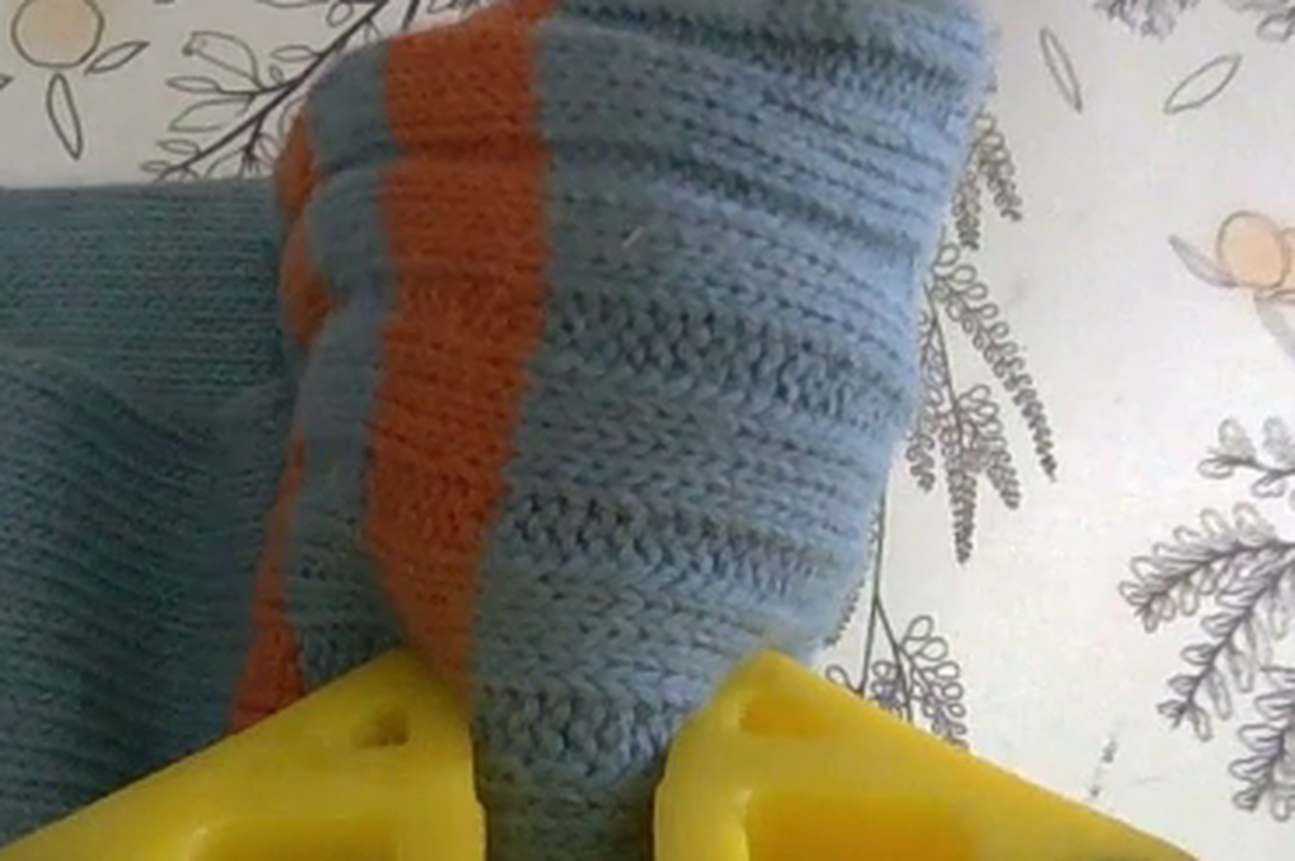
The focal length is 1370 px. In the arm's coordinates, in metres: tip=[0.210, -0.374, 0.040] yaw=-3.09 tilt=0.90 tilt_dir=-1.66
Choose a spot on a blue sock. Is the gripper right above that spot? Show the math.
Blue sock: pixel (635, 337)
Where the gripper would land: (566, 732)
Offset right in the picture ≈ 0.000 m
Offset up in the picture ≈ 0.018 m
Picture right, in the arm's axes = (cos(yaw), sin(yaw)) = (cos(-3.09), sin(-3.09)) = (-0.999, -0.052)
Picture up, in the arm's axes = (-sin(yaw), cos(yaw)) = (0.052, -0.999)
Move = offset right * picture right + offset up * picture up = 0.000 * (-0.999, -0.052) + 0.018 * (0.052, -0.999) = (0.001, -0.018) m
Target = tip + move = (0.210, -0.374) + (0.001, -0.018) = (0.211, -0.392) m
Length of the move = sqrt(0.001^2 + (-0.018)^2) = 0.018 m
Lined up (within 0.02 m)? 0.018 < 0.02, so yes
